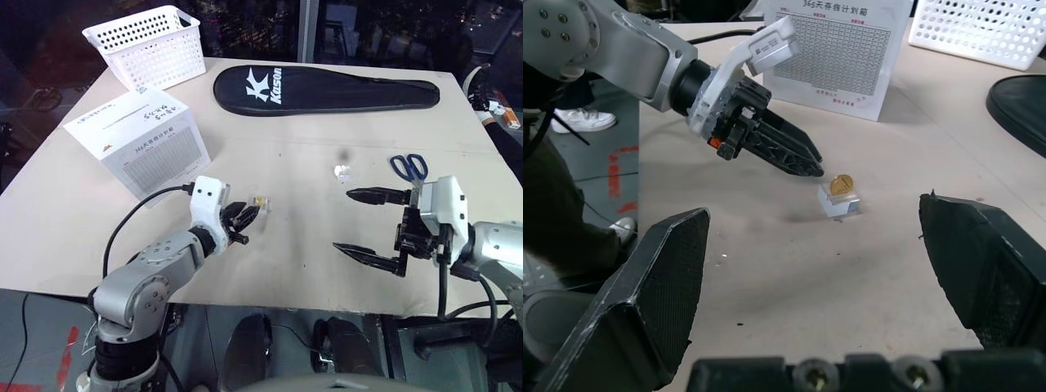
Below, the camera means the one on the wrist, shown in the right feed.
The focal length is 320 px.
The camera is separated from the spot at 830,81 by four hundred four millimetres.
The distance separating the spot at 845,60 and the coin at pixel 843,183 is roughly one hundred seventy-nine millimetres.
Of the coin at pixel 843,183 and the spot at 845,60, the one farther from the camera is the spot at 845,60.
